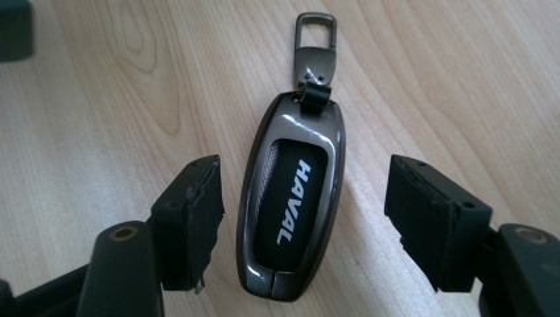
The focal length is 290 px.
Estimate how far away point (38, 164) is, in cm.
14.0
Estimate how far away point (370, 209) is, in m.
0.134
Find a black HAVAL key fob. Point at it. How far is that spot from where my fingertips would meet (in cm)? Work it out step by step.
Where the fingertips would meet: at (302, 180), depth ≈ 11.2 cm
Black HAVAL key fob: at (292, 184), depth ≈ 12.6 cm
Ahead = object depth − fingertip depth = 12.6 − 11.2 = 1.4 cm
Right of the fingertips ≈ -0.3 cm
Down from the fingertips ≈ 0.3 cm
Total distance = √(ahead² + right² + down²) = √(1.4² + (-0.3)² + 0.3²) = 1.5 cm
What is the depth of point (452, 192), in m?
0.071
